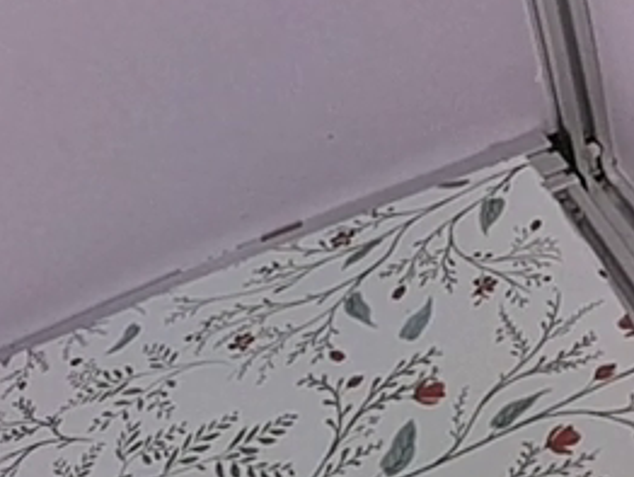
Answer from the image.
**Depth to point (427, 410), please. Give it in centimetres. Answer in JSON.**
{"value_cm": 38.5}

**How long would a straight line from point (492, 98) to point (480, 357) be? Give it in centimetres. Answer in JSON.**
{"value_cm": 21.2}

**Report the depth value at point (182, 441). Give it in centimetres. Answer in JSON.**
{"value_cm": 42.8}

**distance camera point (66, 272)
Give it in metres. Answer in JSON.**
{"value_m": 0.566}

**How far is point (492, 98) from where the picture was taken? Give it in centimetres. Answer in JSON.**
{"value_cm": 54.1}

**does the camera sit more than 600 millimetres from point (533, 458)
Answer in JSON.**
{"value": false}

